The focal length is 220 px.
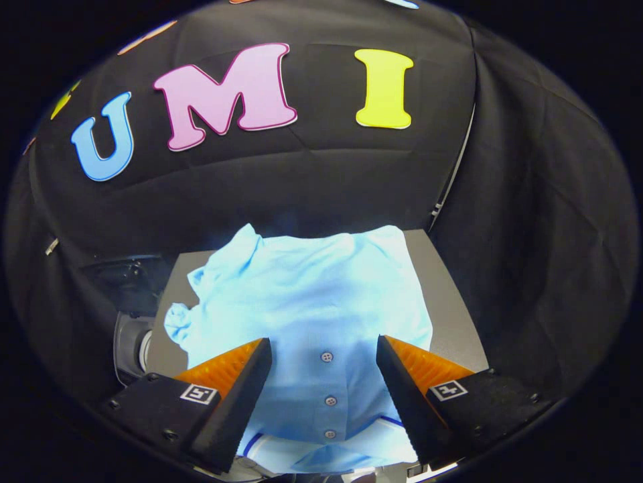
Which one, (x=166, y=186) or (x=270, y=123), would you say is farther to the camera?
(x=166, y=186)

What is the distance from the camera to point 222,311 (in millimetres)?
187

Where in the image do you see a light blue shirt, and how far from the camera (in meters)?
[307,301], 0.184 meters

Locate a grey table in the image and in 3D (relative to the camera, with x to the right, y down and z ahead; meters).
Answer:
(453, 315), at (0.127, 0.080, 0.172)

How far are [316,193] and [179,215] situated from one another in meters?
0.437

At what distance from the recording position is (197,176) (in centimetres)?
52.0

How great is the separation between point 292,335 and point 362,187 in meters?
0.567

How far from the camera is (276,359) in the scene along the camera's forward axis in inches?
5.80

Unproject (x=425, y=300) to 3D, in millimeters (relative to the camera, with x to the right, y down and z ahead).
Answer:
(102, 65, 190)

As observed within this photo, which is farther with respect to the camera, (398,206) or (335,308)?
(398,206)

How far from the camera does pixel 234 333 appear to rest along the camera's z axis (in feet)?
0.551

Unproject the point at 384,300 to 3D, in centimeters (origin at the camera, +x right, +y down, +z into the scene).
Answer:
(5.3, 5.8, 17.5)

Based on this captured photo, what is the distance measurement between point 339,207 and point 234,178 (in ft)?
1.085

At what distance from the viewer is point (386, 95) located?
43.5 cm

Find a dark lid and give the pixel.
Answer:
[121,275]

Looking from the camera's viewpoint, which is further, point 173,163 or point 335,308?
point 173,163

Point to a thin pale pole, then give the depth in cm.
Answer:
(450, 185), 68.3 cm

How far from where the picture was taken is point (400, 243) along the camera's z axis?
22.2 cm

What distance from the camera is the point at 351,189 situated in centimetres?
63.7

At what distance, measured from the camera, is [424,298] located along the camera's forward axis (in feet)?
0.628

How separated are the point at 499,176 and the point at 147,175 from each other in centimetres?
105.6
